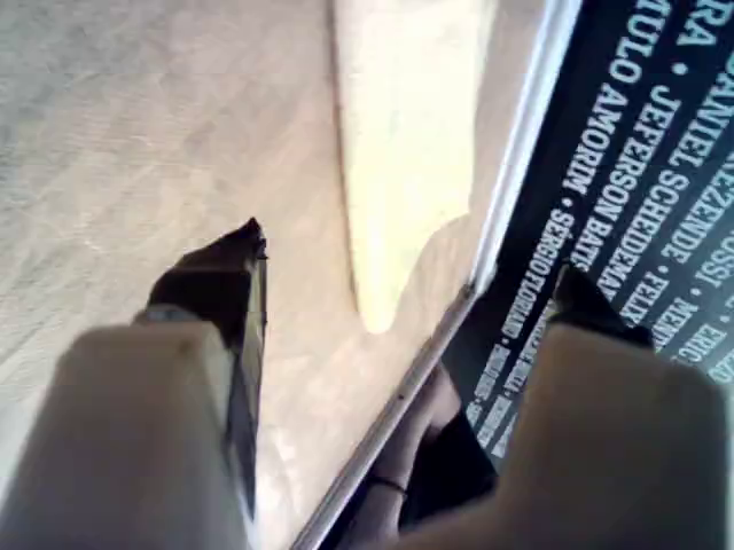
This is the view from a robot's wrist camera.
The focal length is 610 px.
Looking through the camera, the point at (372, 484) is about 0.890 m away.
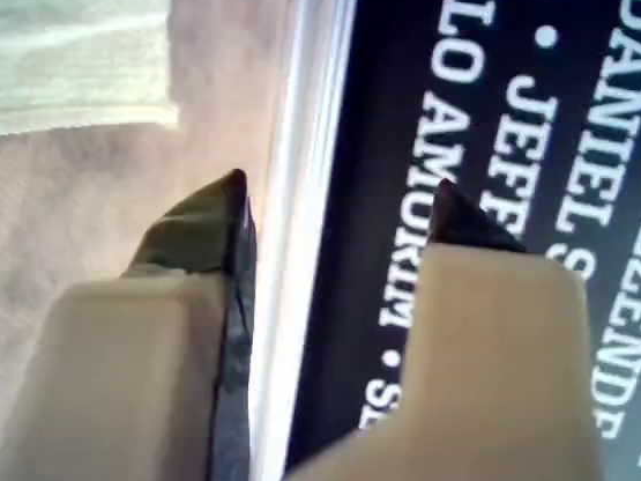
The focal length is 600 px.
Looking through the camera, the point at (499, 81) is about 0.331 m away.
